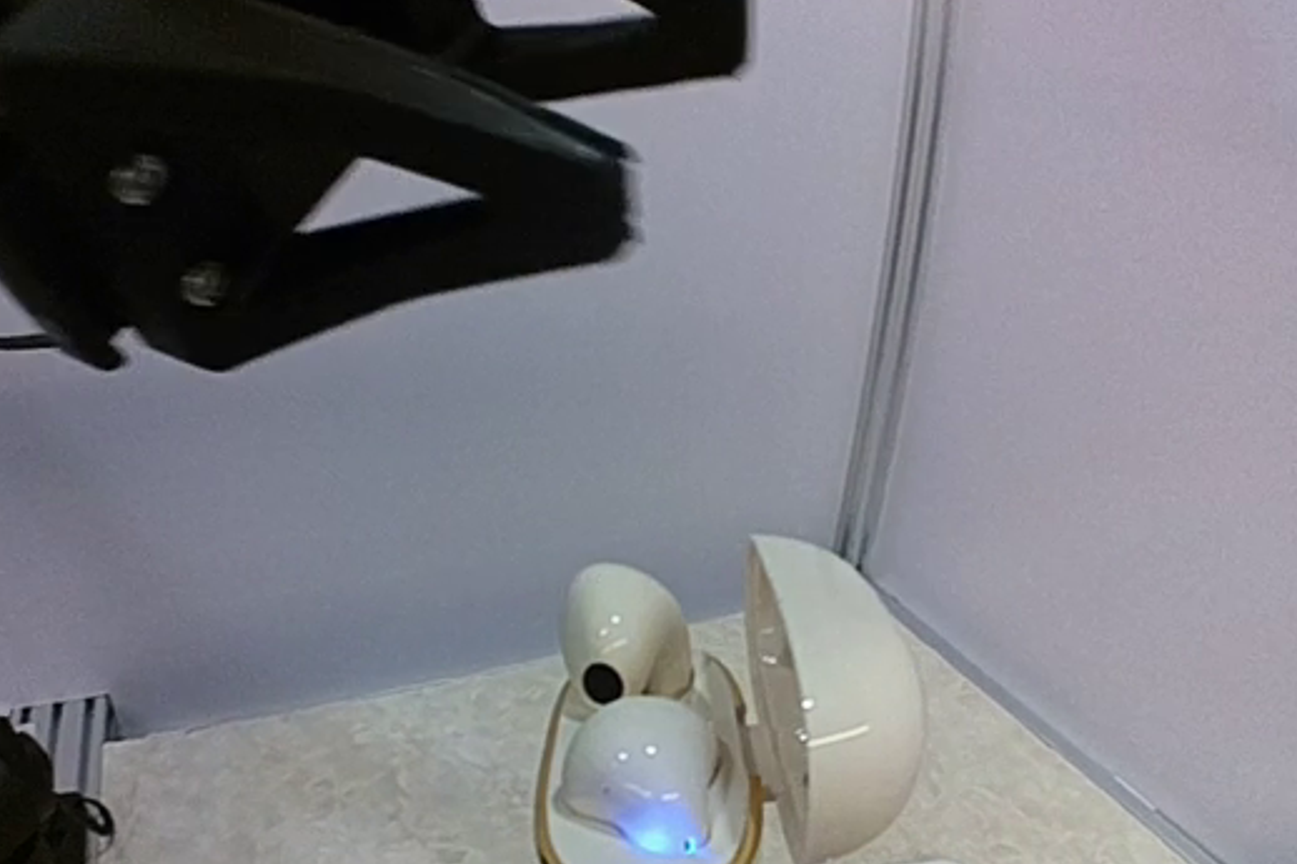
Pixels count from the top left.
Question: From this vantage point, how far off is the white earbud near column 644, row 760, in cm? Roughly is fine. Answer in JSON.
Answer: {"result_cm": 8}

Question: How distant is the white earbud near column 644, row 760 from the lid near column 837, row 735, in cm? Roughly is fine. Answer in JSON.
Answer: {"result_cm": 2}

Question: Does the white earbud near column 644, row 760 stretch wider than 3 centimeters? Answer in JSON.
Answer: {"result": false}

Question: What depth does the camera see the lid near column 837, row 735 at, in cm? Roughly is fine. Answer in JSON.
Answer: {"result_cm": 7}

